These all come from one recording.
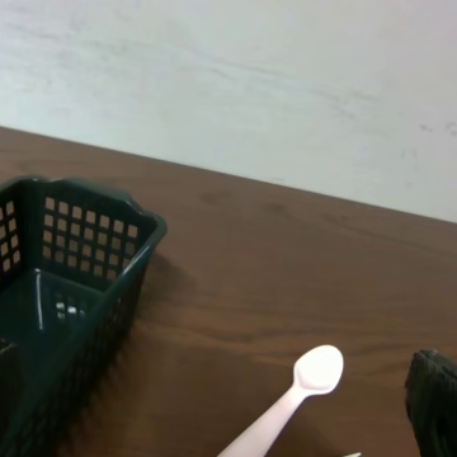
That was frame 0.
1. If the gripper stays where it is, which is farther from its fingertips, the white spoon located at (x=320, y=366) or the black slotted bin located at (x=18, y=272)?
the black slotted bin
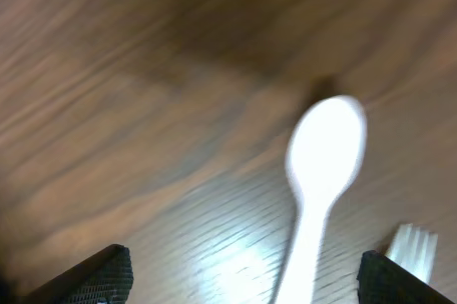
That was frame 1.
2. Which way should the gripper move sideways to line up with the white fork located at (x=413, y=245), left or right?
right
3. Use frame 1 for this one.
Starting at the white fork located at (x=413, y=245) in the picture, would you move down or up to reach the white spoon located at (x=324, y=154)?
up
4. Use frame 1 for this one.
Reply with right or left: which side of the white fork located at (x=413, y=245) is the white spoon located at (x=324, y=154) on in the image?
left
